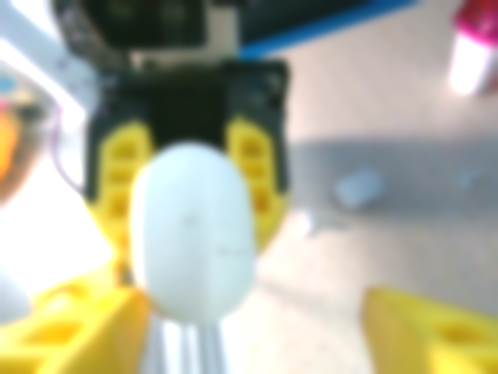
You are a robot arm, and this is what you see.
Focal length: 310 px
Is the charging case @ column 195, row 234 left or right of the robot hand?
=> left
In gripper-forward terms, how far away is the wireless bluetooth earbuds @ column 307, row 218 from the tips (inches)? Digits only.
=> 10.6
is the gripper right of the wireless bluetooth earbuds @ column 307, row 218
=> No.
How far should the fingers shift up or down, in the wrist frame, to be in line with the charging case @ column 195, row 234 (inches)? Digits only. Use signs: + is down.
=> -1.0
